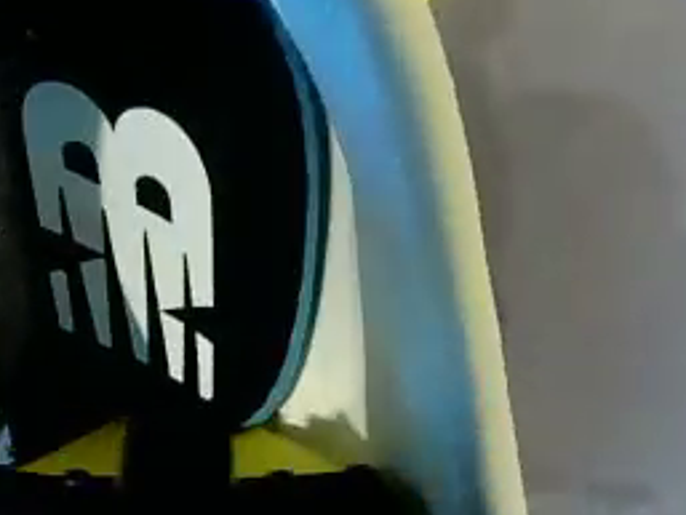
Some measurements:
depth at the spot at pixel [385, 25] (inches) = 2.3
the spot at pixel [505, 345] distance from lens (inches) = 5.8
the spot at pixel [561, 172] range from camera (inches) = 5.5
the spot at pixel [548, 489] z distance from camera (inches) = 6.4
